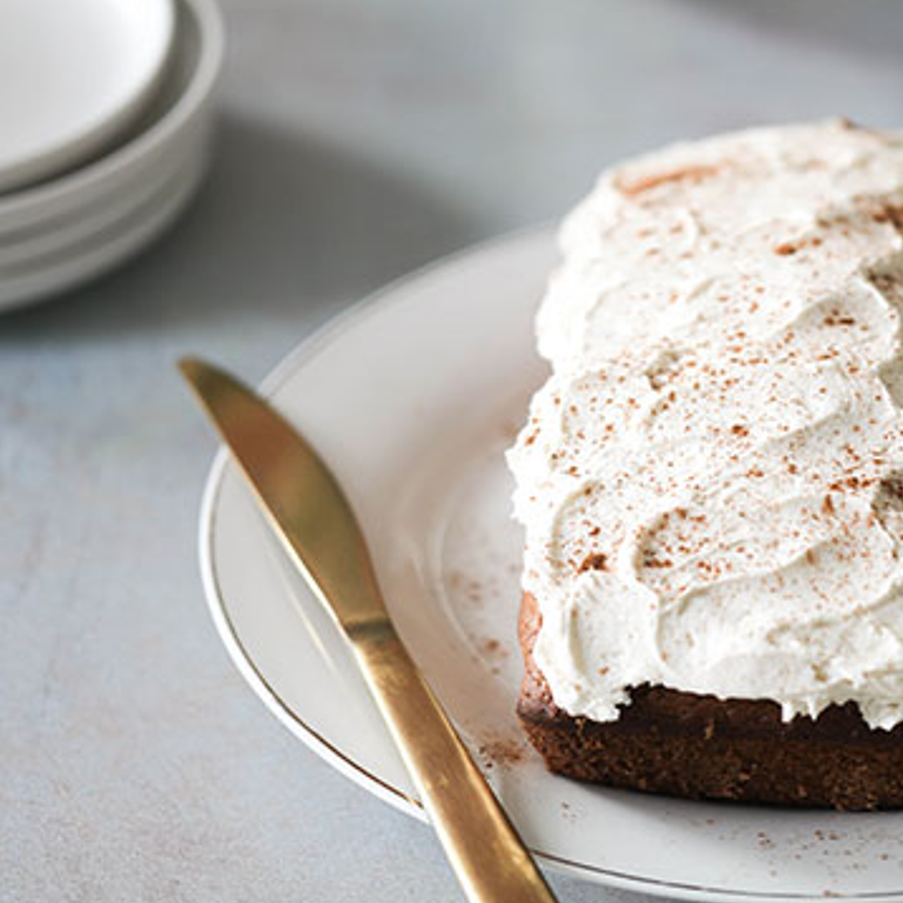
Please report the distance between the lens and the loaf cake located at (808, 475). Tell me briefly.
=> Roughly 0.660 meters from the viewpoint.
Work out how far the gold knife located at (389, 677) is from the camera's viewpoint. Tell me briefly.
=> The depth is 0.675 meters.
